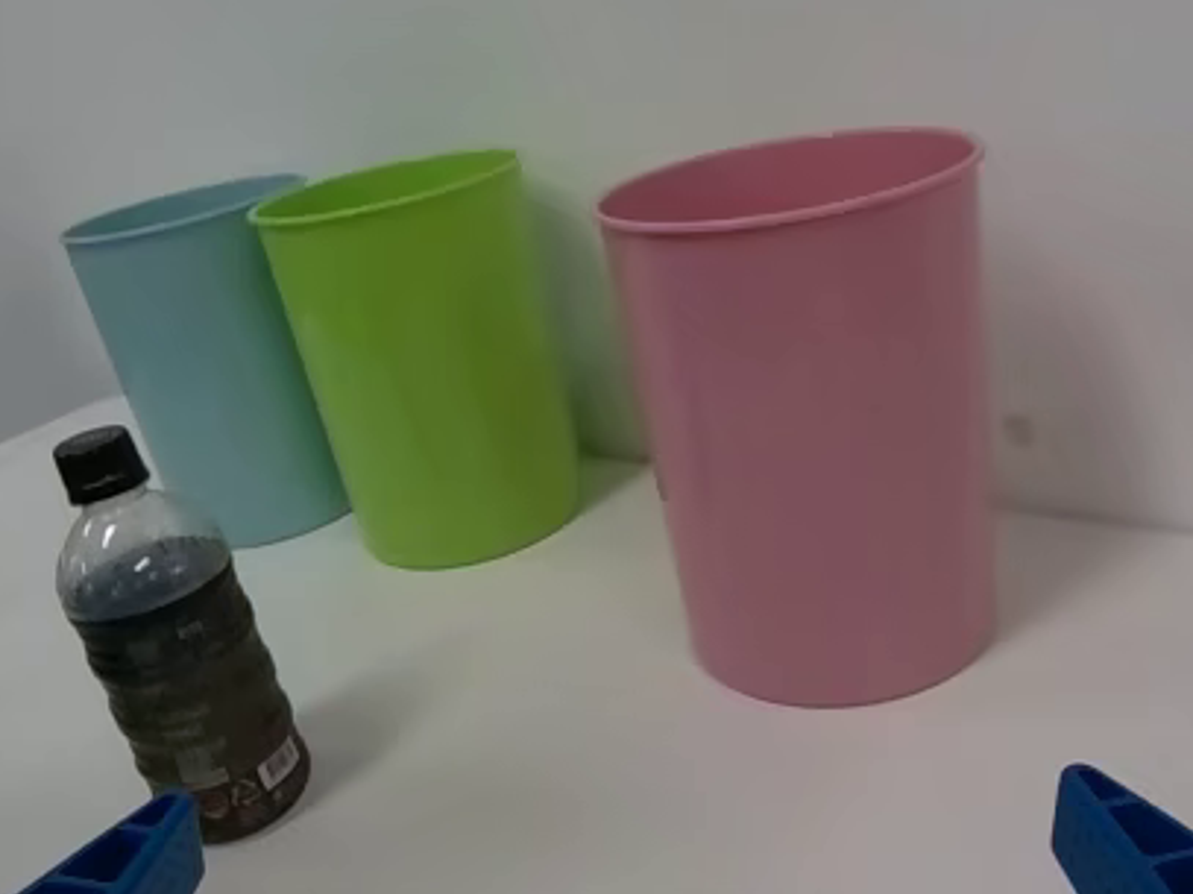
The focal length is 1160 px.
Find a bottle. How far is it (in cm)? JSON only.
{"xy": [180, 643], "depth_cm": 46.3}
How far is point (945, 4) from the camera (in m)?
0.55
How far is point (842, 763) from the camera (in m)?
0.48
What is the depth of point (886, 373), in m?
0.45
